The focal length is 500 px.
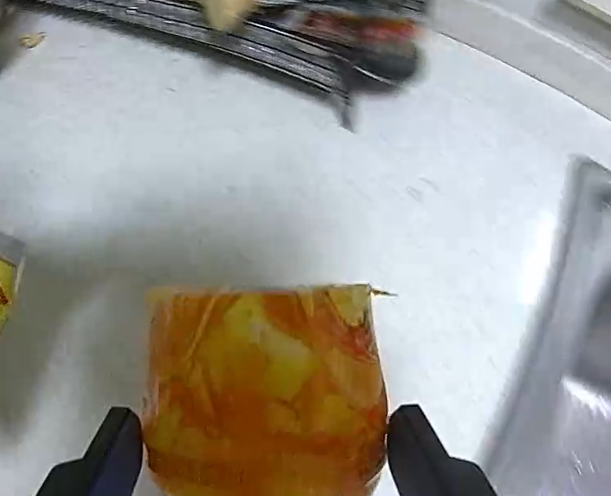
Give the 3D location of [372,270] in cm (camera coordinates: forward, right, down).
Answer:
(23.2, 3.1, 1.0)

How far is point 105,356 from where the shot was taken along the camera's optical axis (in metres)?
0.202

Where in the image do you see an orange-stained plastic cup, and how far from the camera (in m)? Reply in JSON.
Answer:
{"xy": [263, 407], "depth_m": 0.082}

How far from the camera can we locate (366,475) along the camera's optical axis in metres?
0.084

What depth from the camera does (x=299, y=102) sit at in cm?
28.8

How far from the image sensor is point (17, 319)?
208 mm

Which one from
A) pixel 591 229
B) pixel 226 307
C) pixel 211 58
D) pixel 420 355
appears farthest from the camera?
pixel 211 58

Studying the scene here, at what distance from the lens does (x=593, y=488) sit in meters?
0.187

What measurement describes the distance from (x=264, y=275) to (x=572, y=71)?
0.262 m

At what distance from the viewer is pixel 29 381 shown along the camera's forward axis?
0.633 feet

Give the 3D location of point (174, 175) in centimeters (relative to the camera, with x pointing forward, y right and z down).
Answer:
(25.5, -6.9, -3.9)

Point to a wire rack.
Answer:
(270, 53)

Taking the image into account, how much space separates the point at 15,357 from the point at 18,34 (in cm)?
27.9

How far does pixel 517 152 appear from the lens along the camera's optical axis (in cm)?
27.9

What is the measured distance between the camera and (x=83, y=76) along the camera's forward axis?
11.73 inches

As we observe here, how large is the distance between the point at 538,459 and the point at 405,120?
0.199 metres

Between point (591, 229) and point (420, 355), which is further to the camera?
point (591, 229)

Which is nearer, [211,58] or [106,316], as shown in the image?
[106,316]

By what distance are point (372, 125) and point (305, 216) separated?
0.077m
